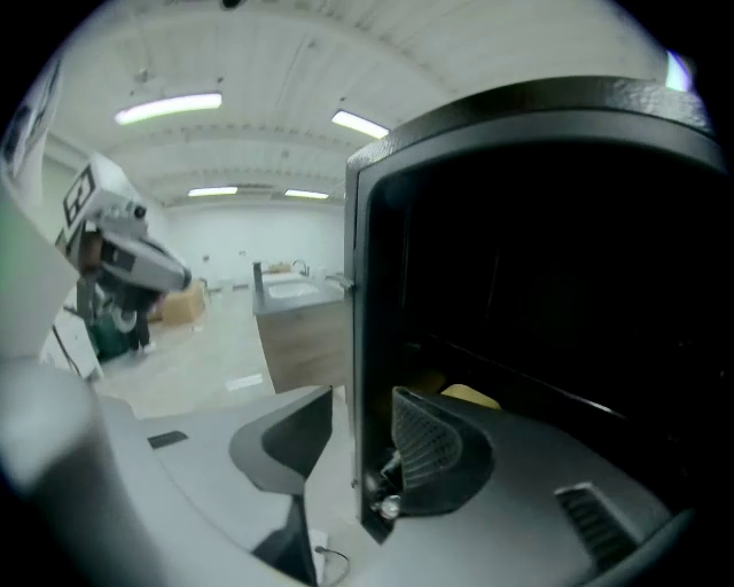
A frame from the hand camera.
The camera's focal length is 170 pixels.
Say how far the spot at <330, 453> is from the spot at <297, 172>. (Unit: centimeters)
Approx. 457.6 centimeters
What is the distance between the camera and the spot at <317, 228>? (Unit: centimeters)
Approx. 473.8 centimeters
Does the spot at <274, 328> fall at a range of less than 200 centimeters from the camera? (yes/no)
Yes
